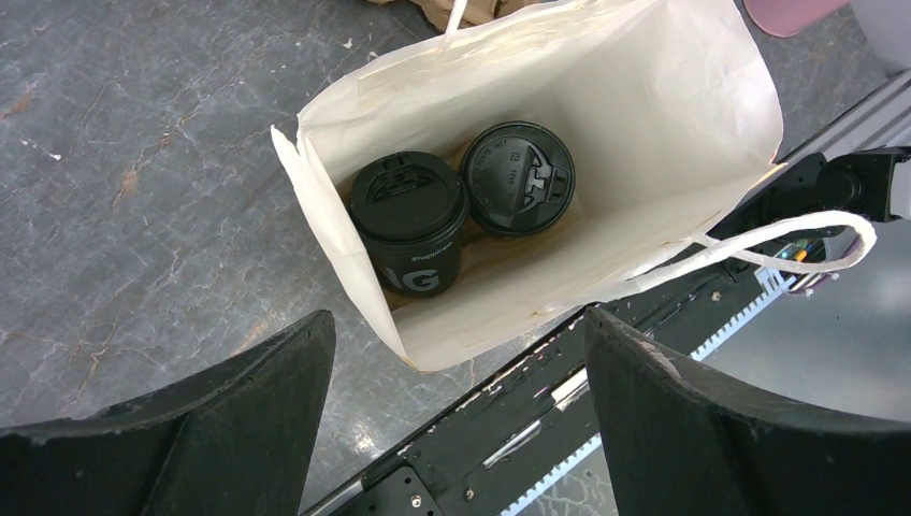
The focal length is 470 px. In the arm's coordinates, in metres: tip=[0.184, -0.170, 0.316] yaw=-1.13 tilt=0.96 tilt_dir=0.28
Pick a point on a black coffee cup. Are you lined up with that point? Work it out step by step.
Black coffee cup: pixel (409, 196)
Where the gripper would land if lowered vertically: (392, 298)
Error right in the image ≈ 0.006 m
Error up in the image ≈ 0.073 m
Image right, in the arm's axes = (cos(yaw), sin(yaw)) = (cos(-1.13), sin(-1.13)) = (0.427, -0.904)
Image up, in the arm's axes = (-sin(yaw), cos(yaw)) = (0.904, 0.427)
Move = error right × image right + error up × image up = 0.006 × (0.427, -0.904) + 0.073 × (0.904, 0.427) = (0.069, 0.026) m
New position = tip + move = (0.184, -0.170) + (0.069, 0.026) = (0.253, -0.144) m
Length of the move = √(0.069² + 0.026²) = 0.074 m
Lined up (within 0.02 m)? 0.074 ≥ 0.02, so no
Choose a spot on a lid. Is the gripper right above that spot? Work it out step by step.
Lid: pixel (517, 166)
Where the gripper would land if lowered vertically: (392, 298)
Error right in the image ≈ 0.087 m
Error up in the image ≈ 0.100 m
Image right, in the arm's axes = (cos(yaw), sin(yaw)) = (cos(-1.13), sin(-1.13)) = (0.427, -0.904)
Image up, in the arm's axes = (-sin(yaw), cos(yaw)) = (0.904, 0.427)
Move = error right × image right + error up × image up = 0.087 × (0.427, -0.904) + 0.100 × (0.904, 0.427) = (0.128, -0.036) m
New position = tip + move = (0.184, -0.170) + (0.128, -0.036) = (0.312, -0.206) m
Length of the move = √(0.128² + (-0.036)²) = 0.133 m
Lined up (within 0.02 m)? 0.133 ≥ 0.02, so no
